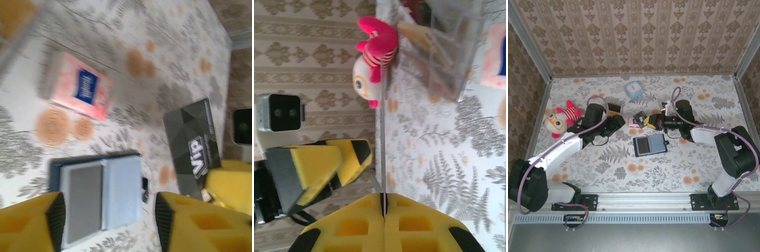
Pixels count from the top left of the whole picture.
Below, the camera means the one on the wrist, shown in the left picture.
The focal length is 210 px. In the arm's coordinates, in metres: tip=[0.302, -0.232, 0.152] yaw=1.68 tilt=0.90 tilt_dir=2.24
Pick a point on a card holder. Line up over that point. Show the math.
Card holder: pixel (100, 199)
Where the gripper would land: (2, 162)
Offset right in the picture ≈ 0.113 m
Offset up in the picture ≈ -0.063 m
Picture right, in the arm's axes = (cos(yaw), sin(yaw)) = (cos(1.68), sin(1.68)) = (-0.109, 0.994)
Picture up, in the arm's axes = (-sin(yaw), cos(yaw)) = (-0.994, -0.109)
Move = offset right · picture right + offset up · picture up = 0.113 · (-0.109, 0.994) + (-0.063) · (-0.994, -0.109) = (0.050, 0.119) m
Target = tip + move = (0.302, -0.232) + (0.050, 0.119) = (0.352, -0.113) m
Length of the move = √(0.050² + 0.119²) = 0.129 m
Lined up to begin with (within 0.02 m)? 0.129 ≥ 0.02, so no
